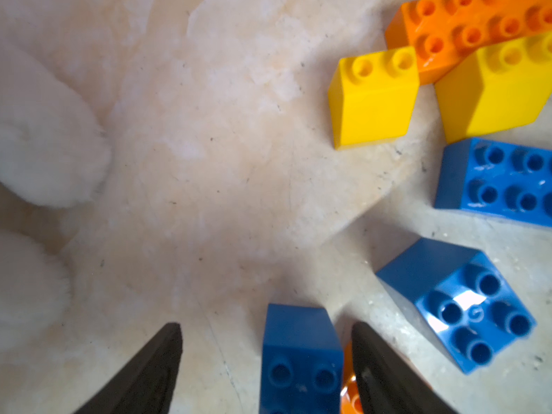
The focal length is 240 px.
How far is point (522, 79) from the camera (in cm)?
9.7
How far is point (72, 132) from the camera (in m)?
0.111
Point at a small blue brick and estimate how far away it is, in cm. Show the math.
Pixel: (300, 357)
Edge pixels: (262, 358), (343, 362)
Apparent size = sqrt((343 - 262)^2 + (362 - 358)^2) = 81 px
Real size ≈ 2.9 cm
Distance from the camera = focal length * real size / apparent size = 240 * 2.9 / 81 = 8.6 cm
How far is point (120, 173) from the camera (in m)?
0.137
